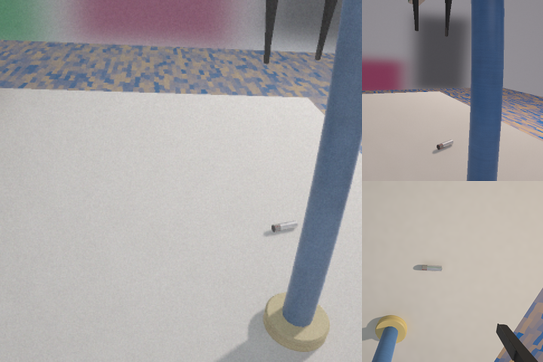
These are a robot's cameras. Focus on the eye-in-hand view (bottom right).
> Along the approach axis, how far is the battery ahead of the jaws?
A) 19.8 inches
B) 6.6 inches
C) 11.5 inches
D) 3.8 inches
C)
